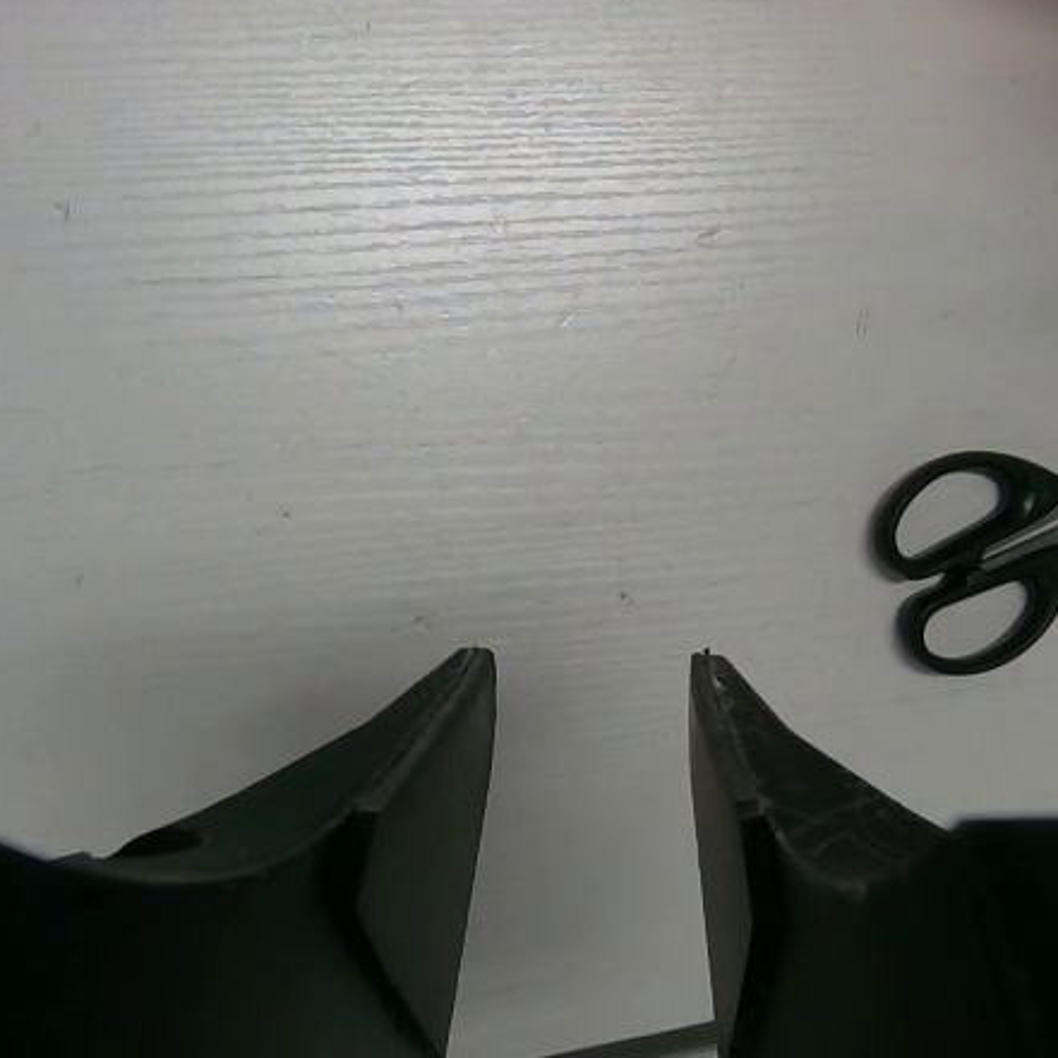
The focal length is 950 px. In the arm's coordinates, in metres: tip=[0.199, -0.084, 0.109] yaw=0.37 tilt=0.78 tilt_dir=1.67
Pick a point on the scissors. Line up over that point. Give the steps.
Scissors: pixel (1028, 545)
Where the gripper would land: (505, 581)
Gap right in the image ≈ 0.151 m
Gap up in the image ≈ 0.006 m
Image right, in the arm's axes = (cos(yaw), sin(yaw)) = (cos(0.37), sin(0.37)) = (0.932, 0.362)
Image up, in the arm's axes = (-sin(yaw), cos(yaw)) = (-0.362, 0.932)
Move = gap right × image right + gap up × image up = 0.151 × (0.932, 0.362) + 0.006 × (-0.362, 0.932) = (0.139, 0.060) m
Target = tip + move = (0.199, -0.084) + (0.139, 0.060) = (0.338, -0.024) m
Distance to move = √(0.139² + 0.060²) = 0.151 m
Already lined up (within 0.02 m)? 0.151 ≥ 0.02, so no
